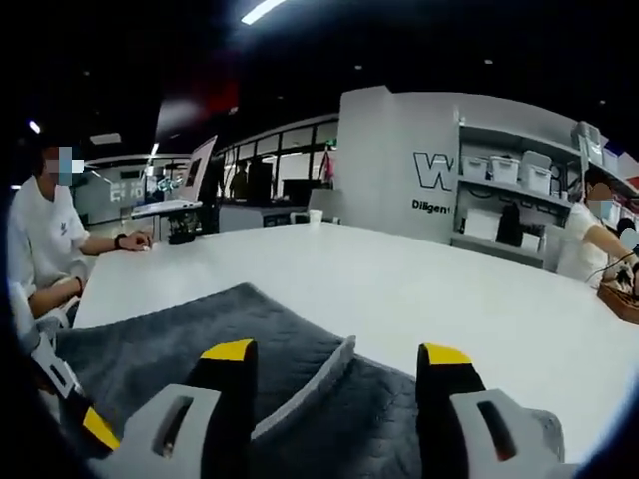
<question>Please report how much more distance separates the camera from point [294, 163] than from point [452, 375].</question>
<answer>Something like 4.104 m.</answer>
<question>Assess if point [487, 340] is at a larger distance from the camera than point [388, 421].</question>
<answer>Yes.</answer>
<question>In this picture, how far from the camera is point [366, 91]?</question>
<answer>2.363 m from the camera.</answer>
<question>Guess how far point [465, 254] is from the lens.</question>
<answer>0.741 m from the camera.</answer>
<question>Camera-to-point [356, 224] range?</question>
<answer>Approximately 2.824 m.</answer>
<question>Calculate the distance from point [452, 375] to point [294, 163].</question>
<answer>Estimated: 4.581 m.</answer>
